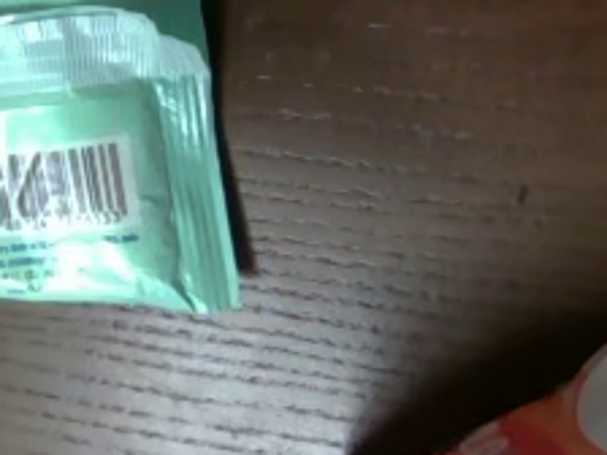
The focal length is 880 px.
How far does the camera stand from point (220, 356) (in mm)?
171

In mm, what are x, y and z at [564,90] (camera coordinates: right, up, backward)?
(41, 22, -150)

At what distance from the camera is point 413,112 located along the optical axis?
154 mm

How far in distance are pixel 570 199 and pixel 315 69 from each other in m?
0.048

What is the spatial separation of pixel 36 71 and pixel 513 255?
0.087 metres

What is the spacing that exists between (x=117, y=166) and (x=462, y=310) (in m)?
0.066

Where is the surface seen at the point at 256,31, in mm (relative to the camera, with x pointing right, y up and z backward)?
(-9, 34, -154)

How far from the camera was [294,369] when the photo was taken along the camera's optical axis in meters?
0.169

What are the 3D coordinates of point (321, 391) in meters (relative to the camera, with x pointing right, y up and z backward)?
(0.003, -0.032, -0.169)

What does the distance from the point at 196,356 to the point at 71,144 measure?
0.164ft

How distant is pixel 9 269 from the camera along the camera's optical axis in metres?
0.153

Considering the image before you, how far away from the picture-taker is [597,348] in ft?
0.523

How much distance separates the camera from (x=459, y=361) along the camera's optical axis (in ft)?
0.538

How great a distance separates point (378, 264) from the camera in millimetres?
162

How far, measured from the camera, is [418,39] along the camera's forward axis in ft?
0.496

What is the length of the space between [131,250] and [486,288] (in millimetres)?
63

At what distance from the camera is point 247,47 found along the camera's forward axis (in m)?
0.155

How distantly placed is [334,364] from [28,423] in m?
0.068
